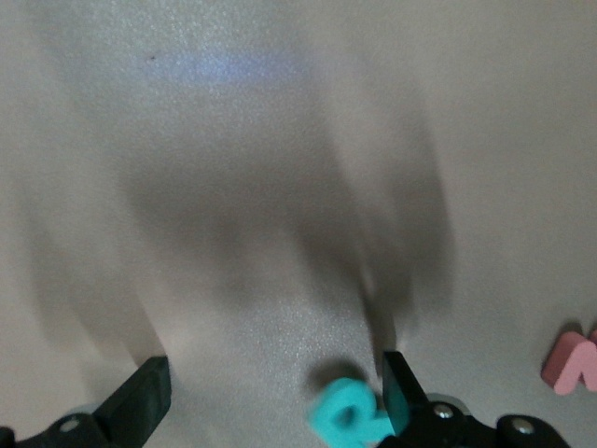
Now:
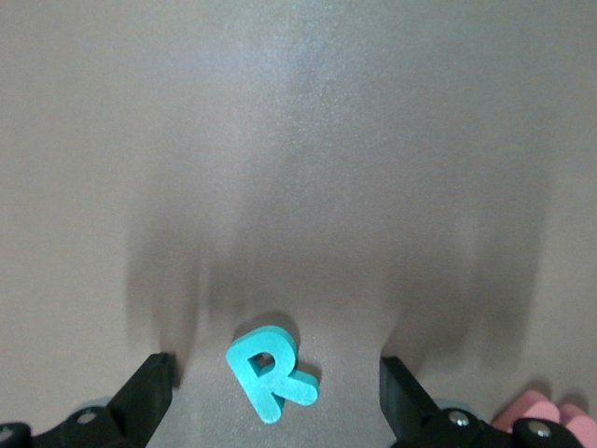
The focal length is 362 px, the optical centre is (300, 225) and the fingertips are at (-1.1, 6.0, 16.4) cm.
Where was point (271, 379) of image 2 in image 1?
[354, 431]
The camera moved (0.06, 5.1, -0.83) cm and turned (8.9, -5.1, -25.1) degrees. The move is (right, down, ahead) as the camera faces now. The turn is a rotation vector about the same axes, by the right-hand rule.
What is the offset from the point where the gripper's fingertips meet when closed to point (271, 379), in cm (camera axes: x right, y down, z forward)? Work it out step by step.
In image 1: (354, 431)
Lens distortion: small
With the camera's turn undone = (354, 431) rotated by (-8.9, 5.1, 25.1) degrees = (277, 525)
Shift in y = 525 - 379 = 146 px
Pixels from centre = 525 - 225 = 300 px
Depth = (focal length * move down - pixels from centre * move ahead) / shift = (362 * 5.1 - 300 * (-0.83)) / 146 = (1846.2 - (-249)) / 146 = 2095.2 / 146 = 14.4 cm
Right of the camera = (x - centre x) * depth / focal length = (271 - 300) * 14.4 / 362 = -1.2 cm
Down from the camera = (y - centre y) * depth / focal length = (379 - 225) * 14.4 / 362 = 6.1 cm
From the fingertips = (right, down, depth) - fingertips = (-1.2, 6.1, 14.4) - (-1.1, 6.0, 16.4) = (-0.1, 0.1, -2.0) cm
Between the fingers? yes
